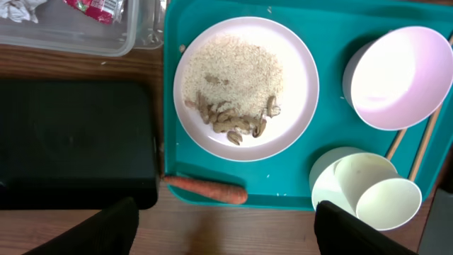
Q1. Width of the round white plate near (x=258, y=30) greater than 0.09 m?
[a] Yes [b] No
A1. a

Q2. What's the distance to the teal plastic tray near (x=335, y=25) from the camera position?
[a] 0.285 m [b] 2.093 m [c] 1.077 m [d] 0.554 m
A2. a

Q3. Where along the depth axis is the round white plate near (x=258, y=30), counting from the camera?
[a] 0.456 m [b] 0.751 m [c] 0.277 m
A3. c

